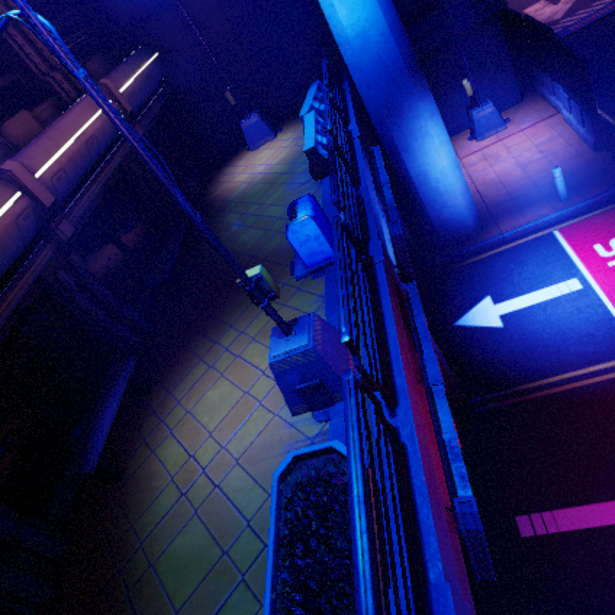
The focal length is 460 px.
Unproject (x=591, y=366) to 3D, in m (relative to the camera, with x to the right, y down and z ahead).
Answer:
(5.72, 1.17, 10.19)

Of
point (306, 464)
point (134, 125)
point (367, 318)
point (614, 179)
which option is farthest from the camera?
point (614, 179)

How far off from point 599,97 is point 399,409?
15647mm

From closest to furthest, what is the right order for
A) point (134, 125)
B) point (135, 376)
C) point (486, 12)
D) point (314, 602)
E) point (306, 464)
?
1. point (314, 602)
2. point (306, 464)
3. point (135, 376)
4. point (134, 125)
5. point (486, 12)

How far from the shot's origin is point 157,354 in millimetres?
10065

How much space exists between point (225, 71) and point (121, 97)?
5146 millimetres

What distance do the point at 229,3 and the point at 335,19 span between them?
206 inches

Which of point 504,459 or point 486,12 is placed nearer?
point 504,459

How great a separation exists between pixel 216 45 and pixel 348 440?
15303 mm

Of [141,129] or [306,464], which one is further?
[141,129]

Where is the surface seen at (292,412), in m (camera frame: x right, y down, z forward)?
(-0.26, 1.53, 6.86)

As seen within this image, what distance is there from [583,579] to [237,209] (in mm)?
11020

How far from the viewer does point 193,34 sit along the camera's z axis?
587 inches

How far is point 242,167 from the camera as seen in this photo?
1569cm

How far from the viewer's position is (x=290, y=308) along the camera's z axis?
8.77 m

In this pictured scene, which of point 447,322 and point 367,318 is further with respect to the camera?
point 447,322

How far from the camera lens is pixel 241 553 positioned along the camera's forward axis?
229 inches

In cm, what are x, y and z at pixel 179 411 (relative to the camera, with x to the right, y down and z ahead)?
(-237, 188, 833)

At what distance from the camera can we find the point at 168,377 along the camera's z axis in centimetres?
922

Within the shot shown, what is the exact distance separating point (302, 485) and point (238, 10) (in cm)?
1535

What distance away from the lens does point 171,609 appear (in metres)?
5.75

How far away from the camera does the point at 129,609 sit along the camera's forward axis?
6.02 meters

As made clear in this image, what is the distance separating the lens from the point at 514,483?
9359 millimetres
